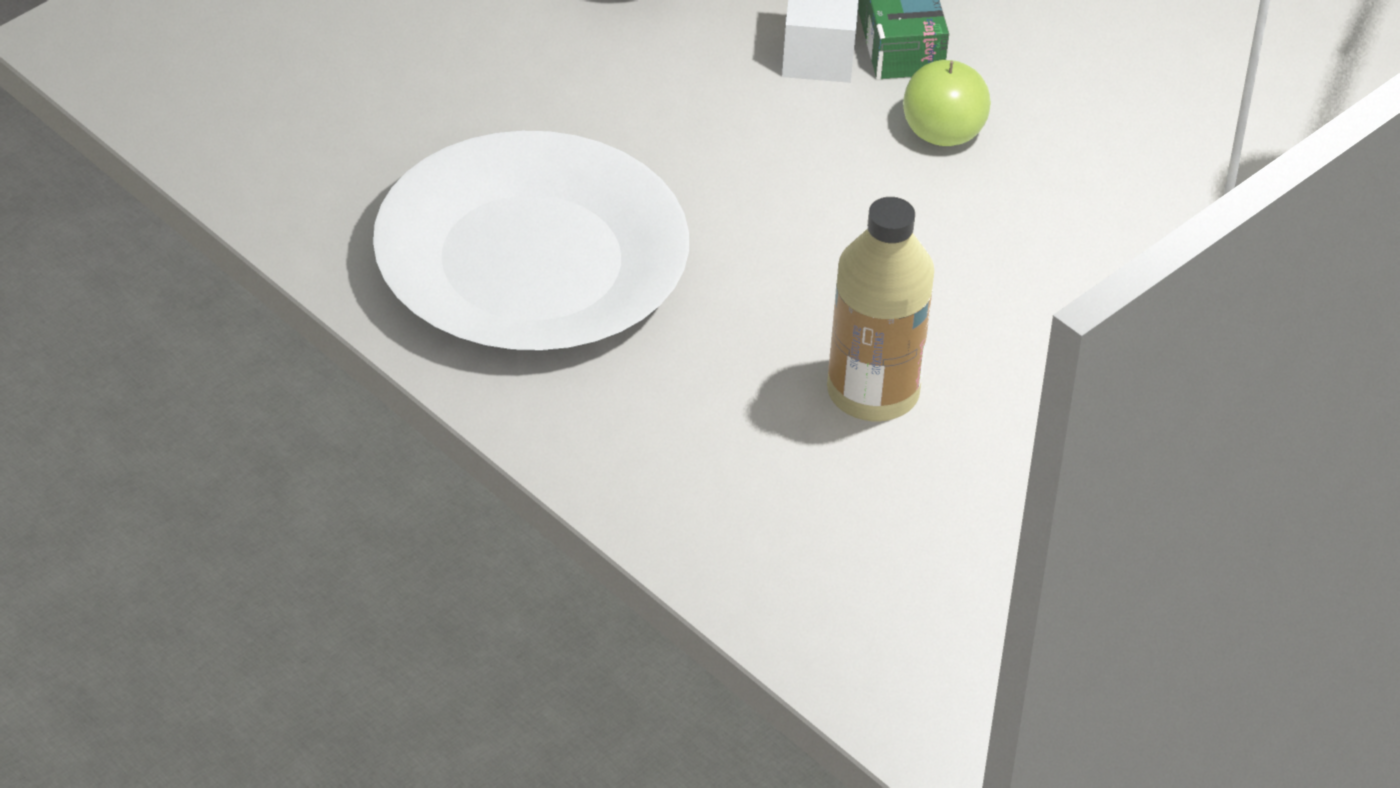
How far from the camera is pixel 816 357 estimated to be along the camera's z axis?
8.599 feet

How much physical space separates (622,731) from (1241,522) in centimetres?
130.2

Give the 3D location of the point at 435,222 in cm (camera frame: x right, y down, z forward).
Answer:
(-18.2, -11.8, 268.5)

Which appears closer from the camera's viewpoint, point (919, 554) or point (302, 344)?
point (919, 554)

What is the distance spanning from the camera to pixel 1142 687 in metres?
2.303

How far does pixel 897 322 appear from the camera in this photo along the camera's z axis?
251.6cm

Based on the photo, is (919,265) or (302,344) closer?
(919,265)

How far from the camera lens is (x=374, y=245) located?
8.681 ft

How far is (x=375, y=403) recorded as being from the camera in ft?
12.336

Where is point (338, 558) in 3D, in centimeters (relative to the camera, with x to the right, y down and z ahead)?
(-33.6, 15.3, 362.1)

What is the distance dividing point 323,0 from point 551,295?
35.0 cm

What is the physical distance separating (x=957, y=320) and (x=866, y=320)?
0.491 feet

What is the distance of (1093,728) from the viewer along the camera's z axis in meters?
2.284

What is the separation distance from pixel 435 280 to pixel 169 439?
1125 mm

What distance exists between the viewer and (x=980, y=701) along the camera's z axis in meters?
2.420

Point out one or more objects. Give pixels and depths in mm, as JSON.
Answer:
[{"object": "plate", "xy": [531, 240], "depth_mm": 2682}, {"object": "block", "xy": [820, 39], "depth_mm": 2787}]

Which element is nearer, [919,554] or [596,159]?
[919,554]

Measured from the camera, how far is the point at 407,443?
372.5 cm
